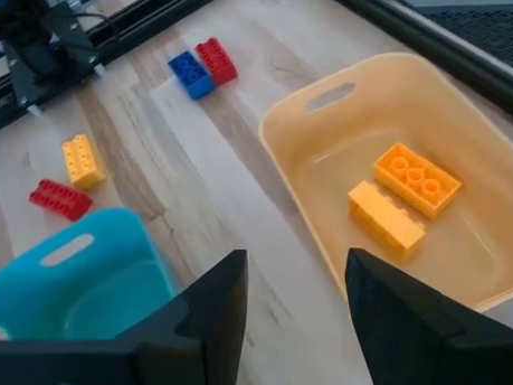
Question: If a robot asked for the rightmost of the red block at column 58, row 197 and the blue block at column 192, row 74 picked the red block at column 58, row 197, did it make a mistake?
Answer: Yes

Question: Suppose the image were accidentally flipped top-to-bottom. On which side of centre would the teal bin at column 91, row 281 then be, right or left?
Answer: Left

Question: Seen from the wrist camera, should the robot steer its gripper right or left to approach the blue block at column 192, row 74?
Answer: Left

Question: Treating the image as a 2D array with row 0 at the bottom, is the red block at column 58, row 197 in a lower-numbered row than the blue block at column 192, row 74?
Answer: Yes

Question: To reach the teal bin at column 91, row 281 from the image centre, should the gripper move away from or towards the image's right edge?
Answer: Away from

